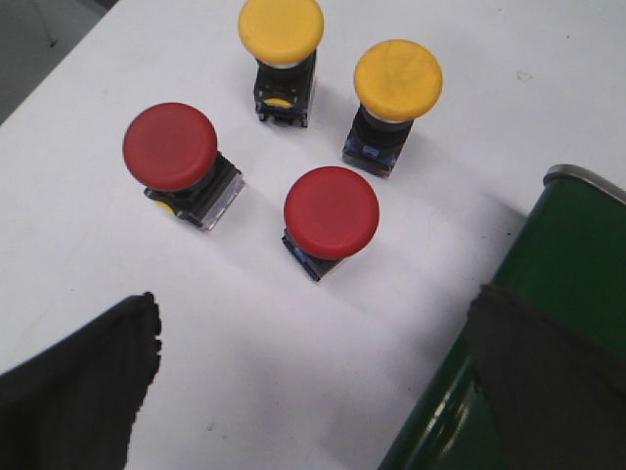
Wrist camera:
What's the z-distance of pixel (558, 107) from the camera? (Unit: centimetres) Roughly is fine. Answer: I'd estimate 28 cm.
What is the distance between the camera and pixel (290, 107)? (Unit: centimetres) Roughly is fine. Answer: 25 cm.
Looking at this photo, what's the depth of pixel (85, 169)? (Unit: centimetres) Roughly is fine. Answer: Approximately 27 cm.
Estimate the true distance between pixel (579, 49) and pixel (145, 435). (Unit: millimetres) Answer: 326 mm
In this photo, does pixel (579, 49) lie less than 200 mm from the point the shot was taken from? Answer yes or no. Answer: No.
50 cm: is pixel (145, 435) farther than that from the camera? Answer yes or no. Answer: No.
